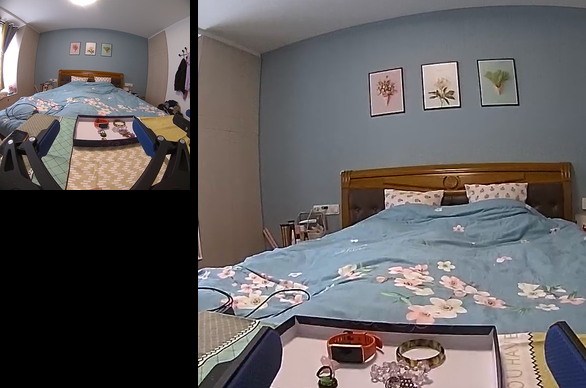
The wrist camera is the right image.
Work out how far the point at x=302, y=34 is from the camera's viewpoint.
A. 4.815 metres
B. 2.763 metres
B.

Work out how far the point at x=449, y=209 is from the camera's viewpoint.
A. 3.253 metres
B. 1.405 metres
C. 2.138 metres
C.

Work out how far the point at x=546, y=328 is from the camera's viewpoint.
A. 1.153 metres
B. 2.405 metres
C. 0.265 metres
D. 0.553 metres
D.

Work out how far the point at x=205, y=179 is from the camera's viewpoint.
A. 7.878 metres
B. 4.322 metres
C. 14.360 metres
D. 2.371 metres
D.

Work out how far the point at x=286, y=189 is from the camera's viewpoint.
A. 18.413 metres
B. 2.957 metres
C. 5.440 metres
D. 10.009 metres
B.

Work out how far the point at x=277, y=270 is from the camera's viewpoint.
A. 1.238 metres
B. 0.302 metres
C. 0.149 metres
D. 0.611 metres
A.

